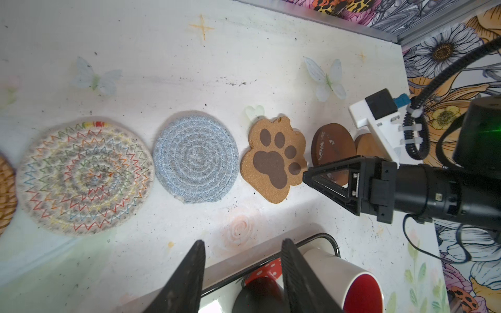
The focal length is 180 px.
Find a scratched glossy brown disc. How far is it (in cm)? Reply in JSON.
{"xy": [333, 145], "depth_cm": 31.9}
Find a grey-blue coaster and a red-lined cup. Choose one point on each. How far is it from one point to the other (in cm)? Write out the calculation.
Grey-blue coaster: pixel (195, 153), depth ≈ 21.9 cm
Red-lined cup: pixel (352, 278), depth ≈ 20.4 cm
Offset across the image ≈ 23.0 cm
Depth offset = 21.9 - 20.4 = 1.5 cm
Straight-line distance = √(offset across the image² + depth offset²) = √(23.0² + 1.5²) = 23.0 cm
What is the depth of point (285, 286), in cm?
9.0
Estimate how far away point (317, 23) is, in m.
0.356
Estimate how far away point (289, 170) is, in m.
0.278
